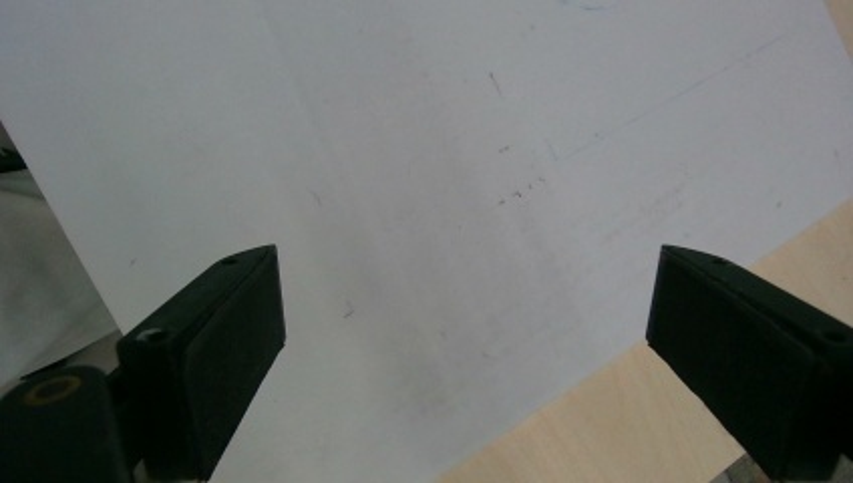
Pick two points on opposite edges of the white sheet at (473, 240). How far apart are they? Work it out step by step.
Real size ≈ 42.6 cm
Endpoints: (71, 240), (783, 240)
Apparent size = 783 − 71 = 712 px
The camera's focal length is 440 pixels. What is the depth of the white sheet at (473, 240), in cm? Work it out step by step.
Distance from the camera = focal length × real size / apparent size = 440 × 42.6 / 712 = 26.3 cm
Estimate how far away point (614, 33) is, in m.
0.28
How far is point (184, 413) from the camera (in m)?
0.06
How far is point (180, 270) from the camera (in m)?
0.22
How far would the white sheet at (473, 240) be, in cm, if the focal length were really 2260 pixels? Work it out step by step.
Distance from the camera = focal length × real size / apparent size = 2260 × 42.6 / 712 = 135.2 cm
